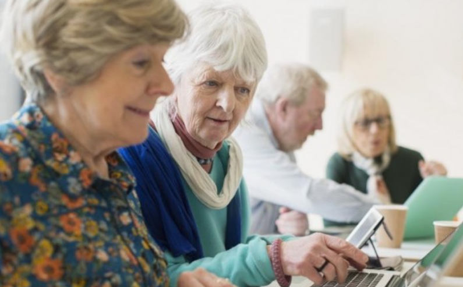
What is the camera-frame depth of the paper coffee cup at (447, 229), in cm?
219.5
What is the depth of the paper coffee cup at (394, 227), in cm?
231.8
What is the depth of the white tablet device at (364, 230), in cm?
197.9
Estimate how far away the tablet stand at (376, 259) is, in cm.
195.7
